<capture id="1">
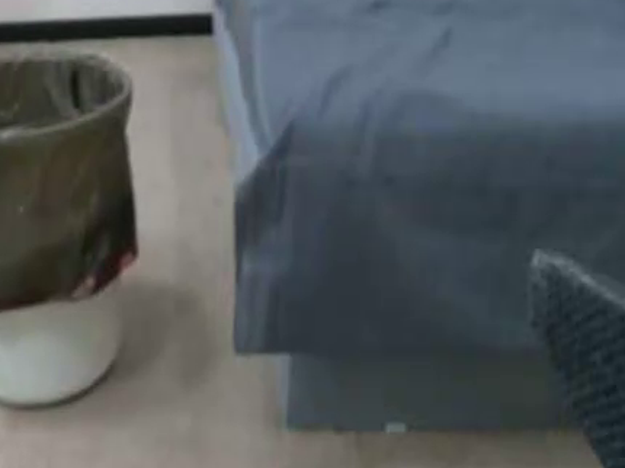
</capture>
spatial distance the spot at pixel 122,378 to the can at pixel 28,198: 9.0 inches.
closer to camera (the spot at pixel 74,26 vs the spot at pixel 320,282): The spot at pixel 320,282.
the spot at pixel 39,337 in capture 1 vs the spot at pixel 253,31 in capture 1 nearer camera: The spot at pixel 39,337 in capture 1.
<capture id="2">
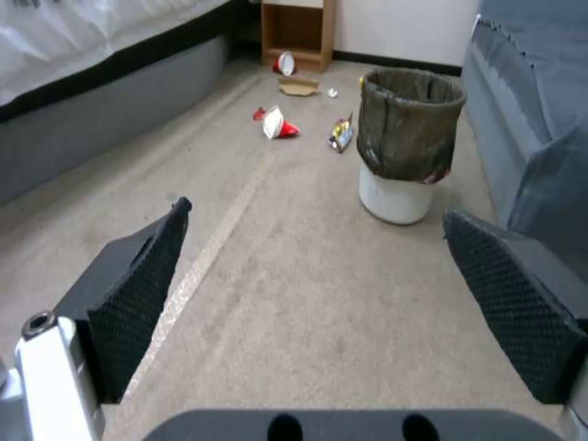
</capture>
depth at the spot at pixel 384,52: 75.6 inches.
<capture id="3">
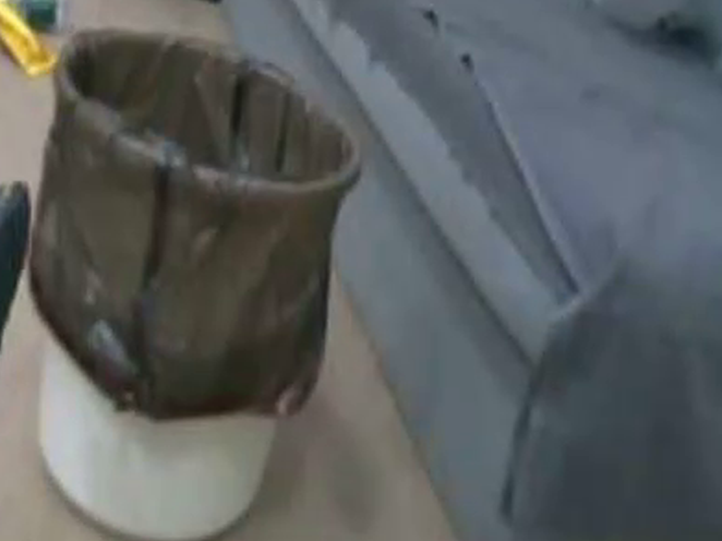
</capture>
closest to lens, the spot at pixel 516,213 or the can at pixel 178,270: The can at pixel 178,270.
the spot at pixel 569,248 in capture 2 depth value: 23.5 inches.
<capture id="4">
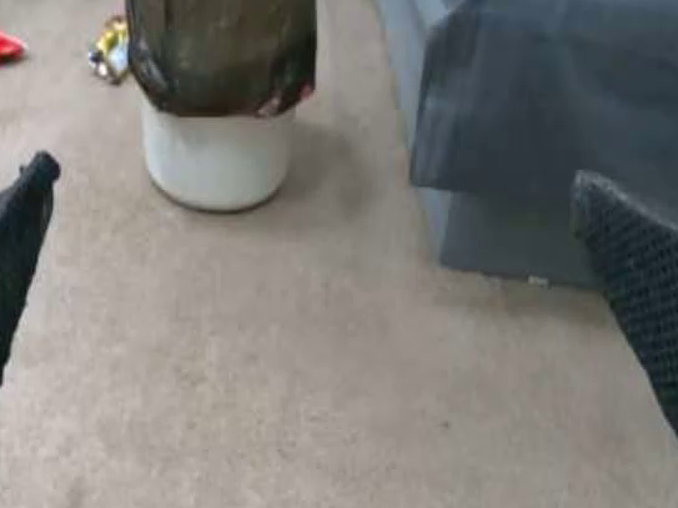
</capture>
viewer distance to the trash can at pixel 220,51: 26.6 inches.
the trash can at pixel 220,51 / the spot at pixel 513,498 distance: 17.7 inches.
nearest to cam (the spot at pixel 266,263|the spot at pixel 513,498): The spot at pixel 513,498.
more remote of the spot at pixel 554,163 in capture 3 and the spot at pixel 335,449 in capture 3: The spot at pixel 335,449 in capture 3.
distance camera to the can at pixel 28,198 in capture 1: 27.2 inches.
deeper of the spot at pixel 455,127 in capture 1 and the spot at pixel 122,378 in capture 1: The spot at pixel 122,378 in capture 1.
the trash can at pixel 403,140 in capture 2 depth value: 27.8 inches.
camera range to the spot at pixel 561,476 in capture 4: 22.6 inches.
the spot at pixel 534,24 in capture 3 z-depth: 45.9 inches.
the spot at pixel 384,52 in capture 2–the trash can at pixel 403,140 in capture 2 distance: 56.0 inches.
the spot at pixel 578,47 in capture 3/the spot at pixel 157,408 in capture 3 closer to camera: The spot at pixel 157,408 in capture 3.
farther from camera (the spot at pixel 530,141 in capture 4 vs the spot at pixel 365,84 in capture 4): The spot at pixel 365,84 in capture 4.
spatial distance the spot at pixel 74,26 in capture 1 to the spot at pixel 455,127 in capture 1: 62.4 inches.
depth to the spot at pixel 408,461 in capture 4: 22.0 inches.
